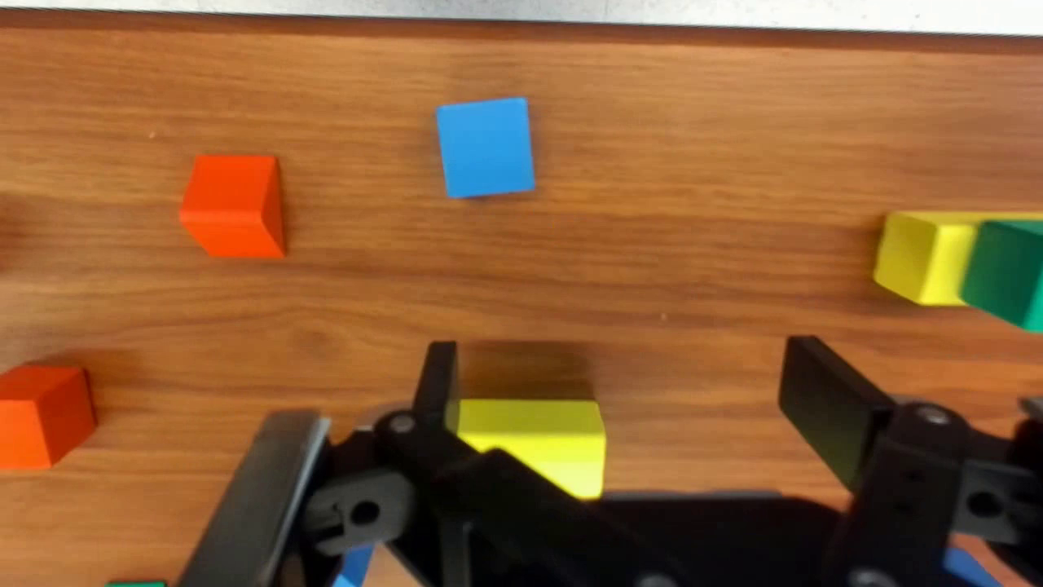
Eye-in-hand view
1. Please determine how far apart the small blue cube @ x=483, y=127 and the yellow block @ x=929, y=239 are. Report lengths in inches.
Around 6.1 in, point to point.
2. What gripper opening do I need for the small blue cube @ x=483, y=127 in inches?
I'd estimate 1.2 in.
